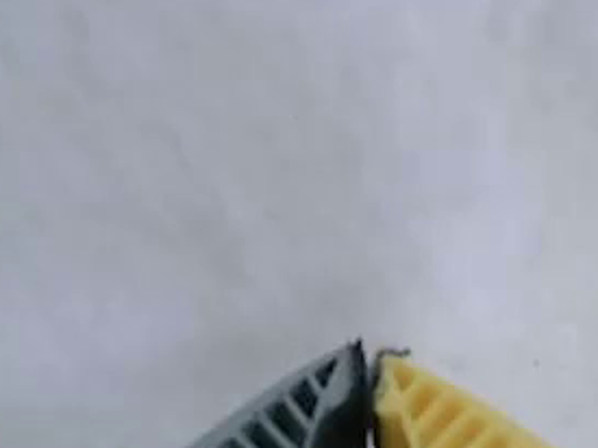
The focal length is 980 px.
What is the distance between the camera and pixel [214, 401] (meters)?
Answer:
0.145 meters
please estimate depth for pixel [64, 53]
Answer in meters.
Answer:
0.143 meters
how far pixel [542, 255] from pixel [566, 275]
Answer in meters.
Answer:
0.004 meters
